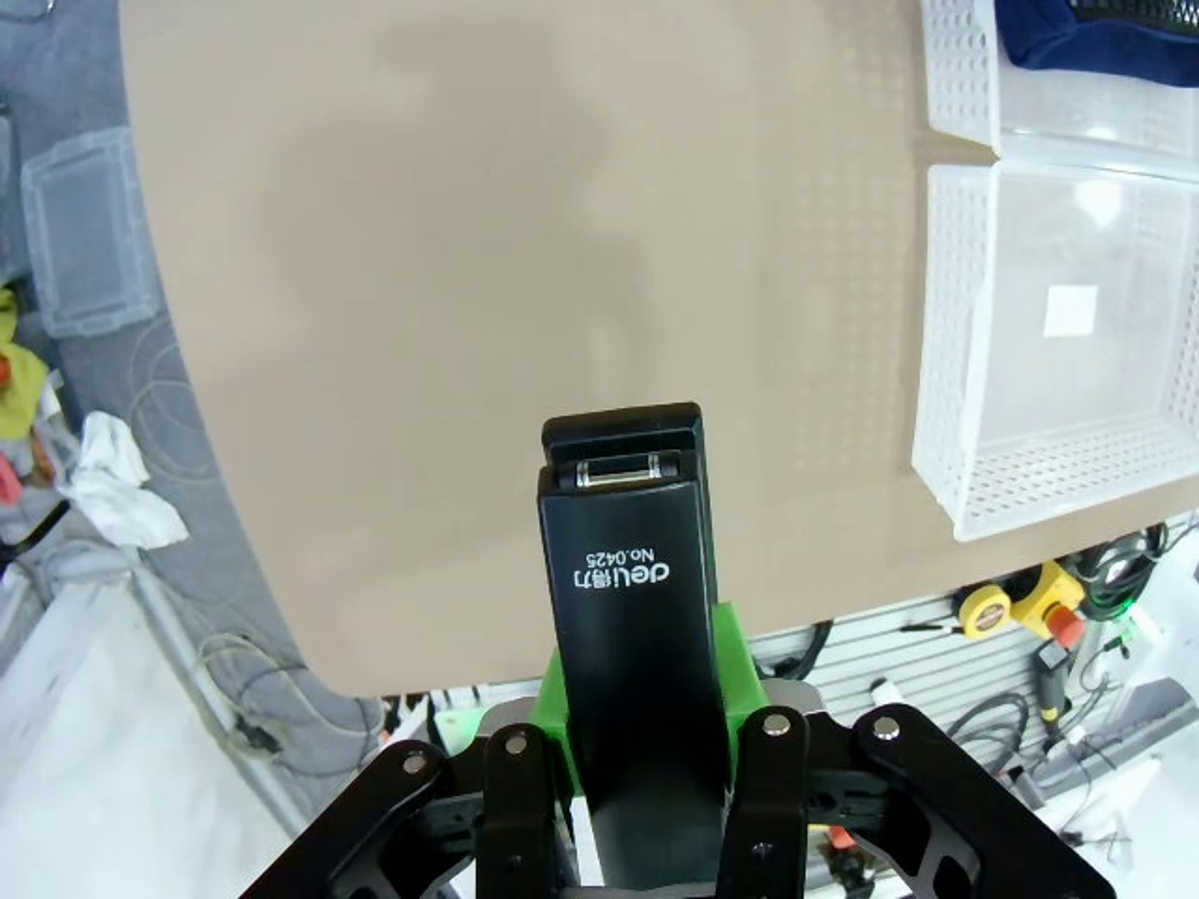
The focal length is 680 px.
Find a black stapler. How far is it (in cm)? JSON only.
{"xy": [632, 648], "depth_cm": 11.1}
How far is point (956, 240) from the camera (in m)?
0.312
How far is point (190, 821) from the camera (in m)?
1.283
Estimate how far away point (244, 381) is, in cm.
33.8
